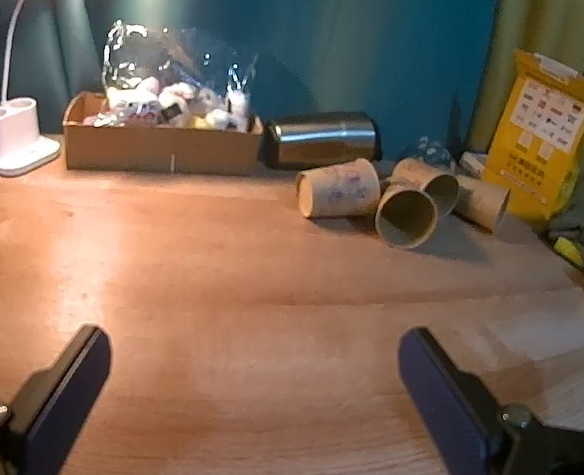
greater camera distance (the spot at (x=516, y=119), the spot at (x=96, y=61)): The spot at (x=516, y=119)
the spot at (x=126, y=101) observed depth: 0.425 m
the spot at (x=8, y=161) camera depth: 0.418 m
closest to lens, the spot at (x=37, y=388) or the spot at (x=559, y=377): The spot at (x=37, y=388)
range to the spot at (x=198, y=143): 0.483 m
true distance the spot at (x=8, y=161) to the spot at (x=559, y=377): 0.695 m
